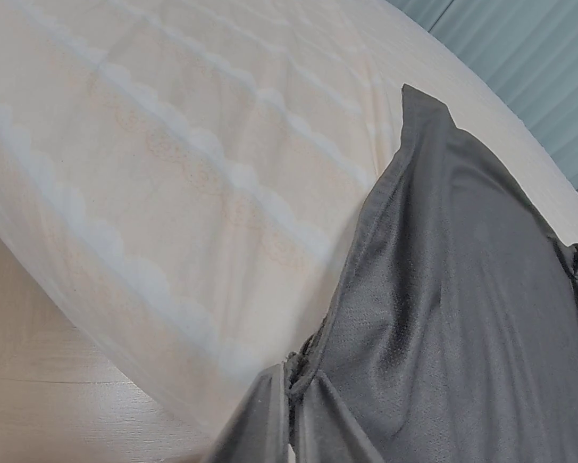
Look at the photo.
Operator: distance from camera to pixel (58, 327)?
Robot: roughly 14.9 inches
Operator: Which lies at the greater depth: pixel (375, 292) or pixel (502, 244)?
Robot: pixel (502, 244)
Operator: What's the depth to pixel (438, 163)?
Robot: roughly 9.4 inches
Operator: Let me know the depth of pixel (357, 171).
Robot: roughly 7.6 inches
Operator: Is it the case that pixel (428, 164) lies farther from the camera than pixel (223, 188)? Write 1 for yes and 0 for no.
Robot: 1
